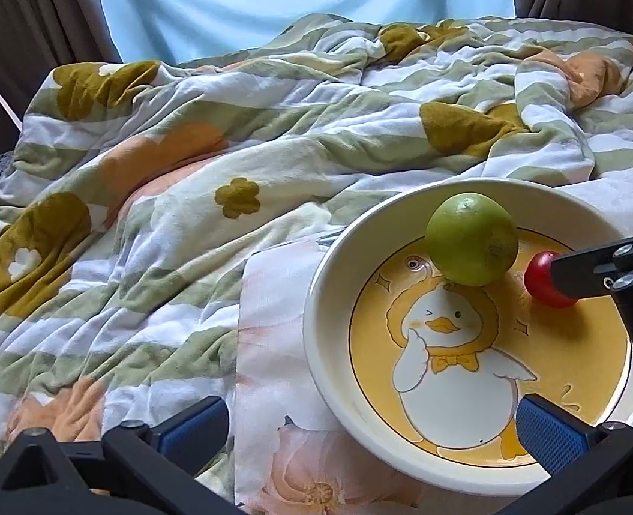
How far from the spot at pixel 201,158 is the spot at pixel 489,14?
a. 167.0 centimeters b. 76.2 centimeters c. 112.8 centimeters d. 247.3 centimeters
c
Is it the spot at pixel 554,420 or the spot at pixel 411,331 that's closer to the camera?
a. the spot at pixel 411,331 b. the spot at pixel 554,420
b
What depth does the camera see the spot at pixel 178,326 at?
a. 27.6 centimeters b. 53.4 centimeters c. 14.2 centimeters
b
